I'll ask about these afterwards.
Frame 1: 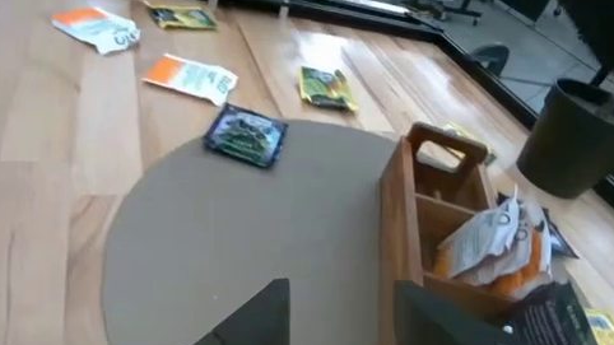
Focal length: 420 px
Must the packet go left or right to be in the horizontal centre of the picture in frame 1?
Right.
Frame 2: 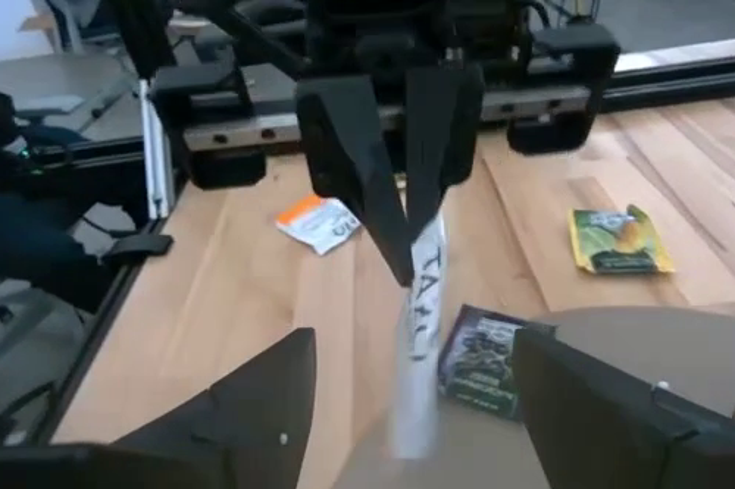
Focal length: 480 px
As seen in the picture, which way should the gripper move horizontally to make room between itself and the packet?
Left.
